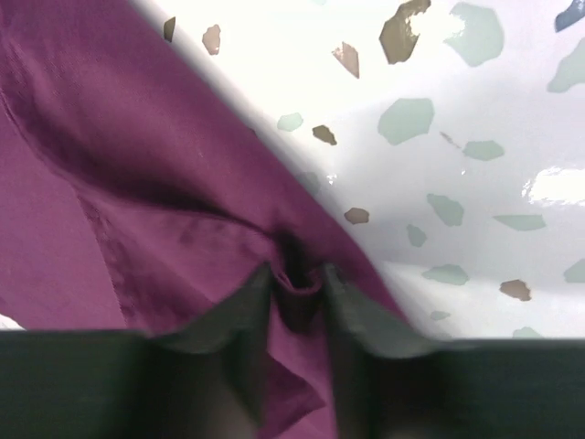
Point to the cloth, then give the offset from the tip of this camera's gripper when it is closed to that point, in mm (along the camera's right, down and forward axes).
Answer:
(136, 183), offset (-69, -36, 6)

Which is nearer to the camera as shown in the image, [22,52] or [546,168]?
[546,168]

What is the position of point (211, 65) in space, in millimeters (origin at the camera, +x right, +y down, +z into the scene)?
(-35, -63, 141)

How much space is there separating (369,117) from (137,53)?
9.0 cm

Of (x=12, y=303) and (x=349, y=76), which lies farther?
(x=12, y=303)

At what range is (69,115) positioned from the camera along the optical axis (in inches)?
5.89

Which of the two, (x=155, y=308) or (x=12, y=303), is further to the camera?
(x=12, y=303)

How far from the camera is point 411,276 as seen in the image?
150mm

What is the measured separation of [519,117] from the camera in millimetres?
107

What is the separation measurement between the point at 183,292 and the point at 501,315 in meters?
0.142

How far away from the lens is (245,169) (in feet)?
0.453

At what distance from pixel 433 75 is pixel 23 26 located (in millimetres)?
158

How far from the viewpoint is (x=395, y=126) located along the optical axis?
0.405 ft

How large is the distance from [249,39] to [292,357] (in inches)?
5.00

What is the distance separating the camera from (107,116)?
14.3 centimetres

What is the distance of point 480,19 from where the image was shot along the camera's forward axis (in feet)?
0.328

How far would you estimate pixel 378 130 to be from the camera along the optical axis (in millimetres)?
126

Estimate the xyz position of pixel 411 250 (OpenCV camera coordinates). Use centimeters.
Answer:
(4.5, 1.0, 14.4)
